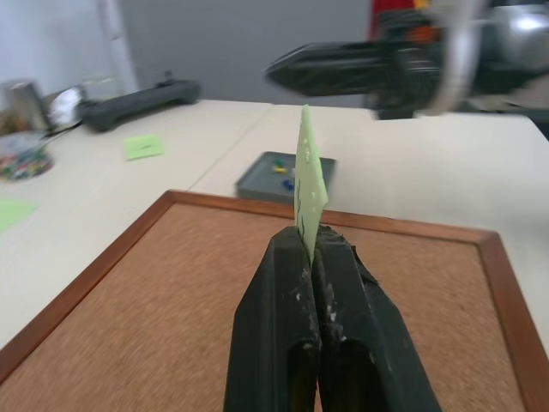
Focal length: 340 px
**Question:** Compute the norm of the vector from the surface at x=328, y=269 to the tray at x=257, y=182.
(A) 30.3 centimeters
(B) 9.2 centimeters
(C) 16.7 centimeters
**Answer:** A

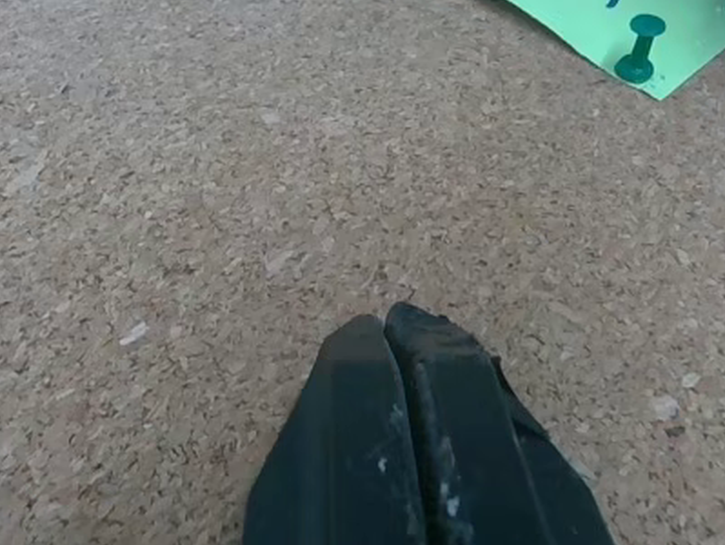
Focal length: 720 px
**Question:** Compute the norm of the vector from the surface at x=671, y=495 to the surface at x=282, y=453.
(A) 3.9 centimeters
(B) 5.5 centimeters
**Answer:** B

